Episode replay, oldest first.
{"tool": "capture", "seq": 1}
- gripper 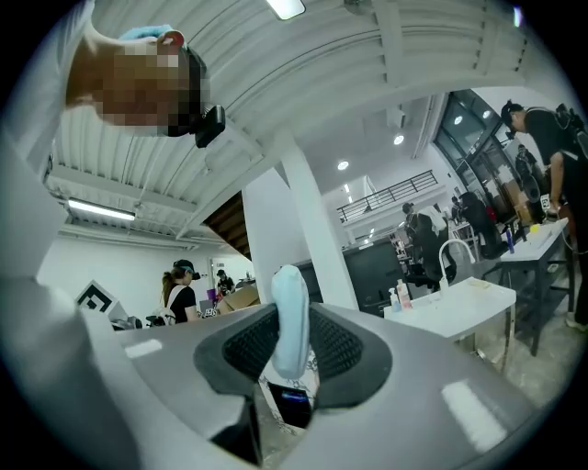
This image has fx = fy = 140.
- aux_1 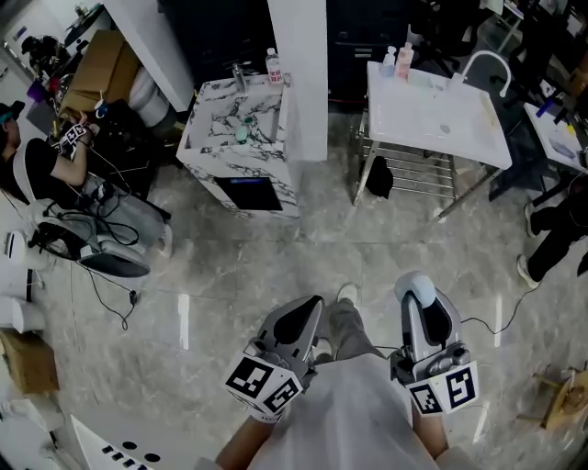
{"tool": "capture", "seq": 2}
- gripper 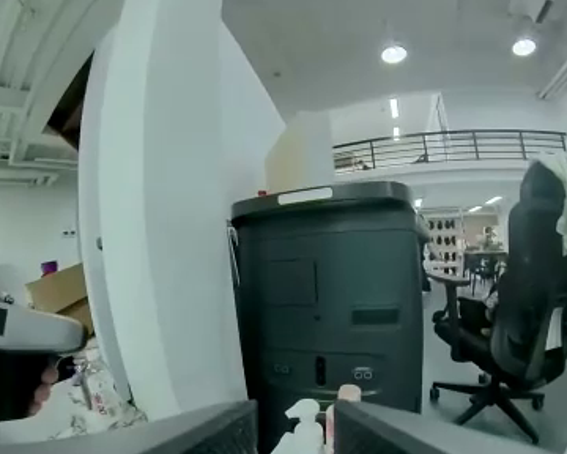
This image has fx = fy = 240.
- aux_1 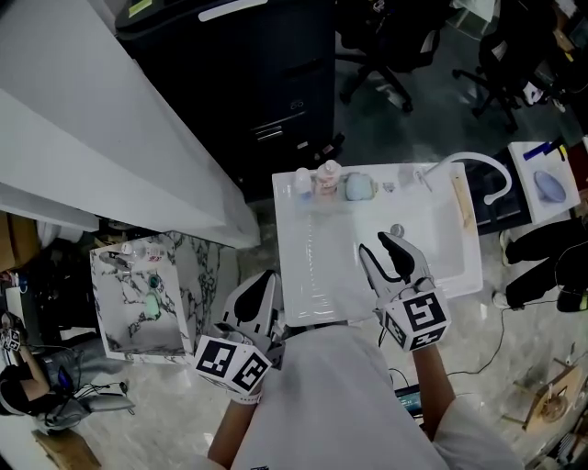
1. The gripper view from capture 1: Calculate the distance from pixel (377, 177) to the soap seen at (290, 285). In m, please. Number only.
7.54
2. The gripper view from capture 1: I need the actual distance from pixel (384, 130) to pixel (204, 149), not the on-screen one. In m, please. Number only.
5.91
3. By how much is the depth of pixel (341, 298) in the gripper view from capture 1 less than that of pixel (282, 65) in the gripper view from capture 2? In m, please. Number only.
4.19
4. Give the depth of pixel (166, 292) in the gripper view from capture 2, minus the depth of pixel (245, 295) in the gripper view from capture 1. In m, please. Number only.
-1.24
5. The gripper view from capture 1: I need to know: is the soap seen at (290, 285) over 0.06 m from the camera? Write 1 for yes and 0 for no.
1
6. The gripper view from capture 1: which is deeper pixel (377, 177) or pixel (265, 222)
pixel (377, 177)
